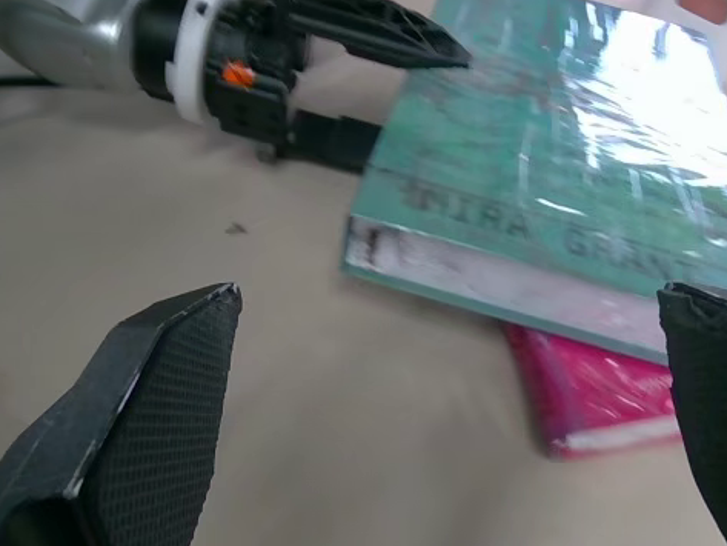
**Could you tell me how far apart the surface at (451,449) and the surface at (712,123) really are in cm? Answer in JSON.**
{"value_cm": 21}

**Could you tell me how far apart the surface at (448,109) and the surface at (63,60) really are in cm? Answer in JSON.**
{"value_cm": 17}

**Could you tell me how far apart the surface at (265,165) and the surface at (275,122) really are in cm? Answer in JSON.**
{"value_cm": 3}

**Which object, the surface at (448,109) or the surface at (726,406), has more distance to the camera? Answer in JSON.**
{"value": "surface at (448,109)"}

